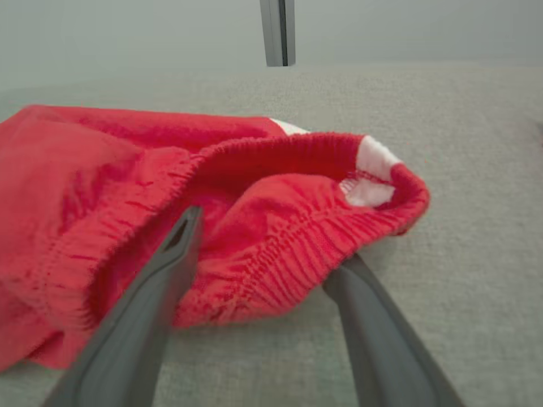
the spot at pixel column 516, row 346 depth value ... 0.11 m.
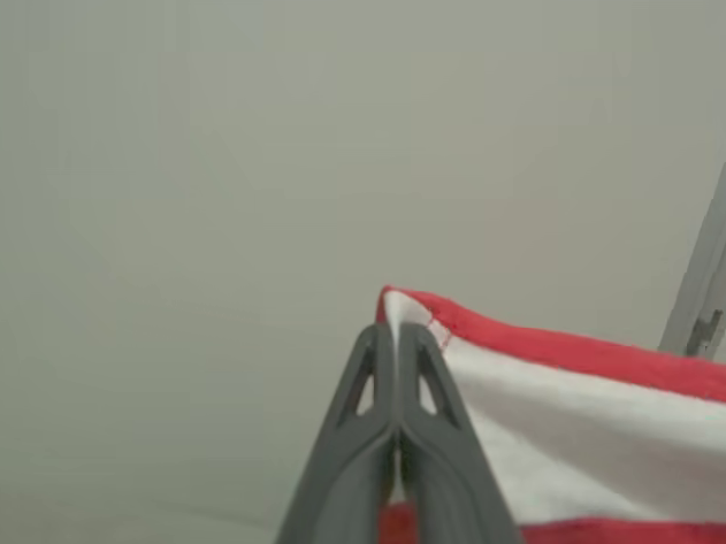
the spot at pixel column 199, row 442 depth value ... 0.66 m.
